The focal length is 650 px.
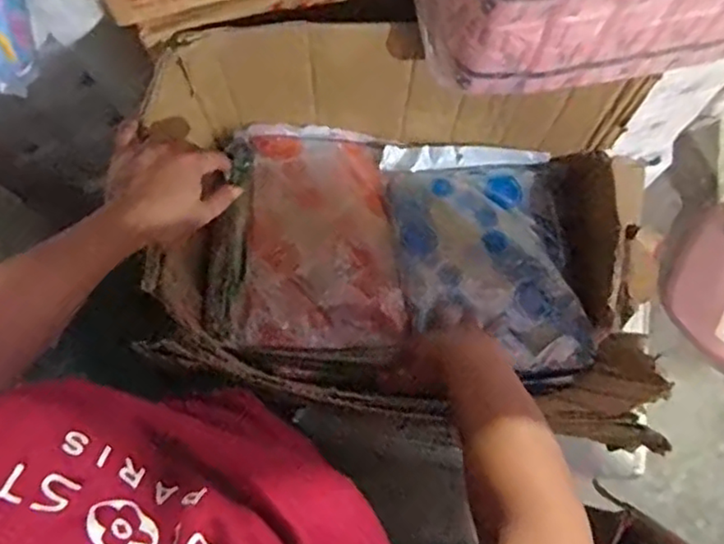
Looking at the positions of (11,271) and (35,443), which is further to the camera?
(11,271)

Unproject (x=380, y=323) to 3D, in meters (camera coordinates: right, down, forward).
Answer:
(0.022, 0.059, 0.747)

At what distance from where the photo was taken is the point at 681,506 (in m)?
1.413

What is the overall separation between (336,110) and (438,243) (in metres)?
0.203

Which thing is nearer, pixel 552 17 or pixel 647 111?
pixel 552 17

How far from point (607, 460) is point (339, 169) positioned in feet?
1.788

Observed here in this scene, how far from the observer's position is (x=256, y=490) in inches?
12.07

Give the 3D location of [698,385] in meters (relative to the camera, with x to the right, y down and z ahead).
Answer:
(0.753, 0.253, 1.460)

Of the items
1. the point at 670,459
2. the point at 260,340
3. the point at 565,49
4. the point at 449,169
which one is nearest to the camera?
the point at 565,49

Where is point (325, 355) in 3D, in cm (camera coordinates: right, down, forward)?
(-4.0, 9.3, 73.1)

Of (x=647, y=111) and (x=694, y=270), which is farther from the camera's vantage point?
(x=694, y=270)

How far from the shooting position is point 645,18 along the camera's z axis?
52.1cm

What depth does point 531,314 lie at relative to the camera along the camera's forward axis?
0.750m

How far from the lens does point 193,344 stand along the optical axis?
1.866 ft

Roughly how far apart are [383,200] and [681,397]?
41.34 inches

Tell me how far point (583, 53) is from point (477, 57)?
0.096 metres

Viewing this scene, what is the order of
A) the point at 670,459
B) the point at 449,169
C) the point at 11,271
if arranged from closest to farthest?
the point at 11,271 < the point at 449,169 < the point at 670,459

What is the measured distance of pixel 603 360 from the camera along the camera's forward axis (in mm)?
720

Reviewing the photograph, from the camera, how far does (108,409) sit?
310mm

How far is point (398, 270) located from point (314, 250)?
10.2 cm

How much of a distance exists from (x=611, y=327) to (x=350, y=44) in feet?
1.349

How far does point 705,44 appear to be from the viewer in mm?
582

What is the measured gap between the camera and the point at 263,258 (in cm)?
75.9
